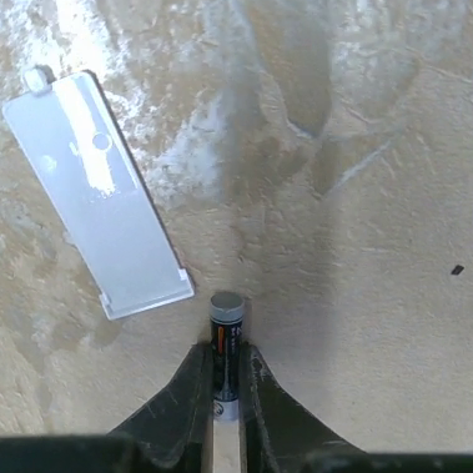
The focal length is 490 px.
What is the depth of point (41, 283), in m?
0.140
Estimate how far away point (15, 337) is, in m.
0.150
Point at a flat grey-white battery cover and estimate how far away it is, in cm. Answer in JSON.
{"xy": [97, 195], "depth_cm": 12.4}
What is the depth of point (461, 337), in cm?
14.5
